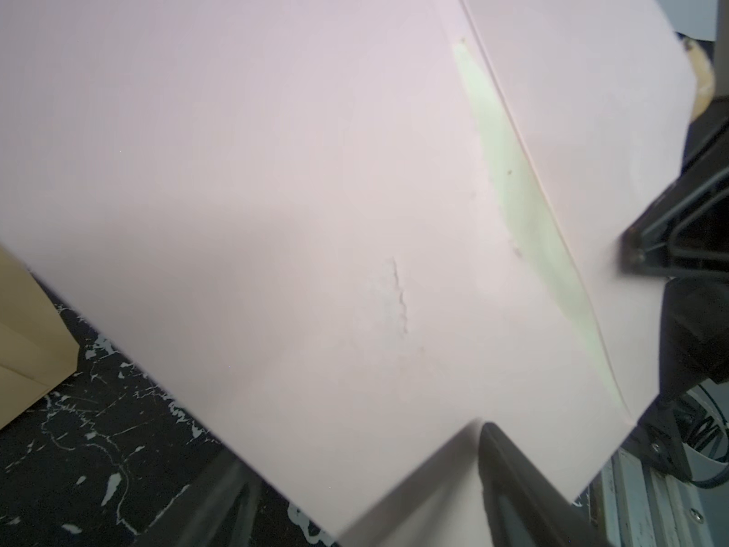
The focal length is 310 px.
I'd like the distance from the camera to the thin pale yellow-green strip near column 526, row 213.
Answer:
Its depth is about 7.9 centimeters.
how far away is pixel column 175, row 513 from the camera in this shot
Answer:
It's 6.5 centimeters away.
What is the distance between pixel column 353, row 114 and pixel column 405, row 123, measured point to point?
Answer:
Roughly 1.2 centimeters.
